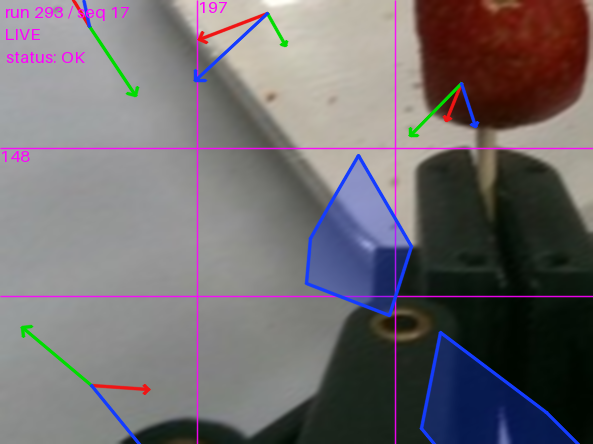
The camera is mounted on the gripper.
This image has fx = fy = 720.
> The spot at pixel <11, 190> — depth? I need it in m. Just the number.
0.164
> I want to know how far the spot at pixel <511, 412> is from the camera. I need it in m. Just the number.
0.079
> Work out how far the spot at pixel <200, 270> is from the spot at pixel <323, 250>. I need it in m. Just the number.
0.027
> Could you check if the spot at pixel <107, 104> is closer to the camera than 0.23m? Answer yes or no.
yes
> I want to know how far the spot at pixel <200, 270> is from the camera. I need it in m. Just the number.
0.157
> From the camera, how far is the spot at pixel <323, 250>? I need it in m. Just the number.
0.162
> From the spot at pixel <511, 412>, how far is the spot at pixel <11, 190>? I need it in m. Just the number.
0.123
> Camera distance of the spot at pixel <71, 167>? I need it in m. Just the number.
0.169
